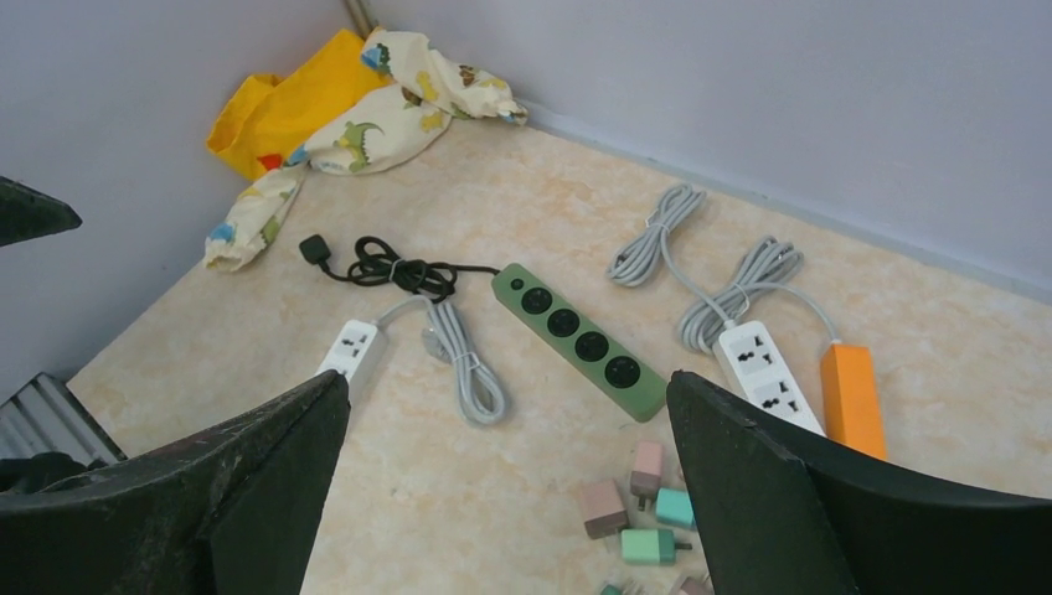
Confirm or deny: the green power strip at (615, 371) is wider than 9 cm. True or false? False
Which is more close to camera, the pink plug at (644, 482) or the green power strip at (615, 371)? The pink plug
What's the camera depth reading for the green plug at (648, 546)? 46.5 cm
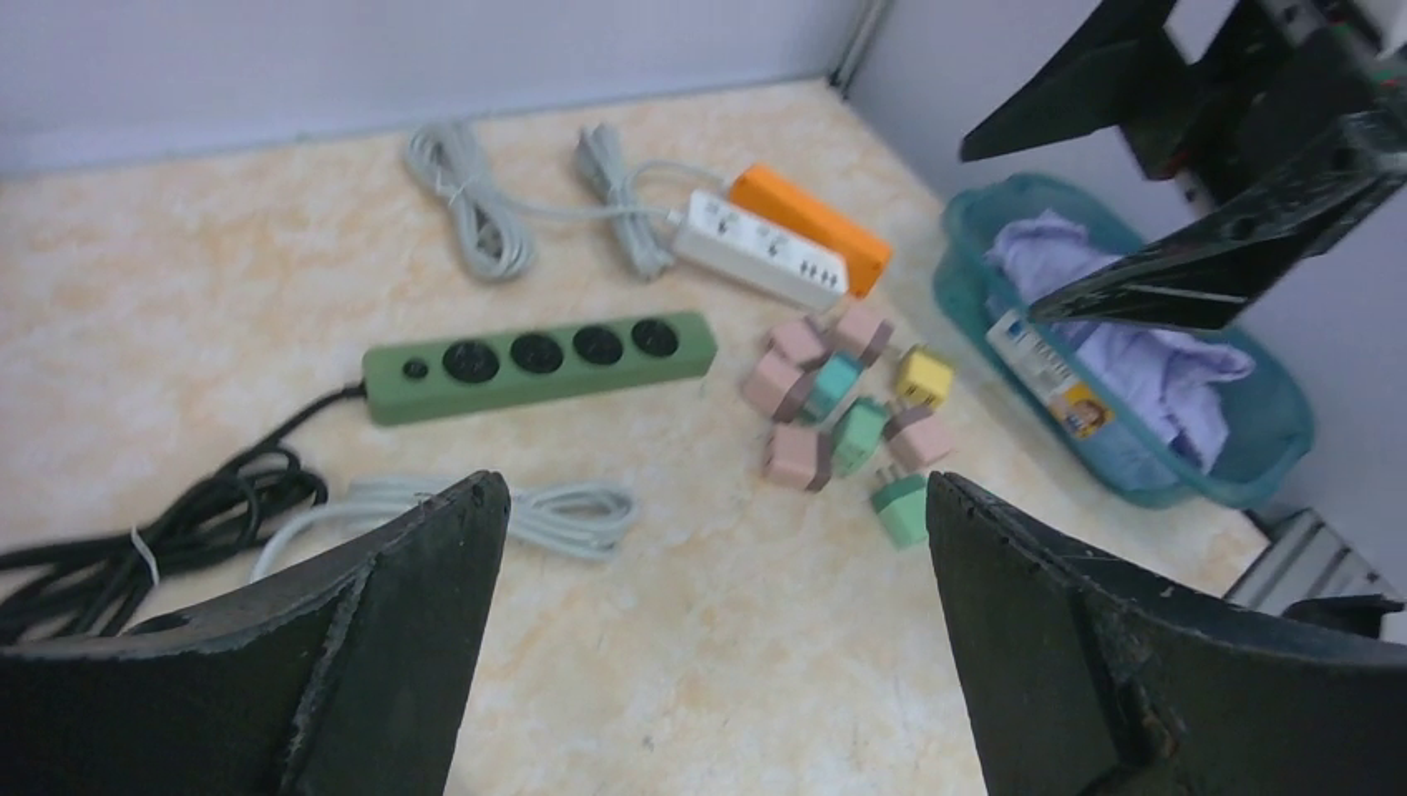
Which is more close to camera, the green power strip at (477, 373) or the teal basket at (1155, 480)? The green power strip
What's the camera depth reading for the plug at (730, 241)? 59.4 cm
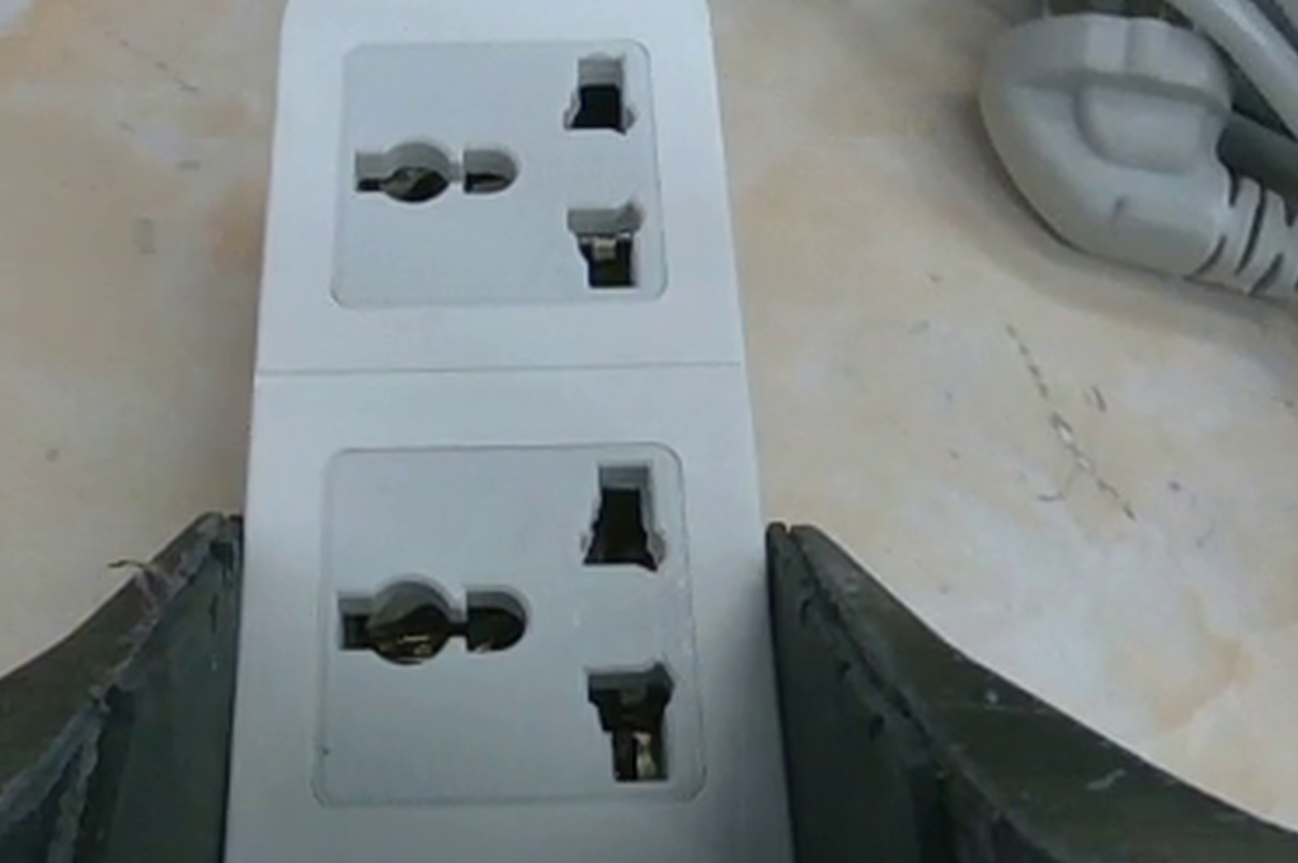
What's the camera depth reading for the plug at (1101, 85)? 20.8 cm
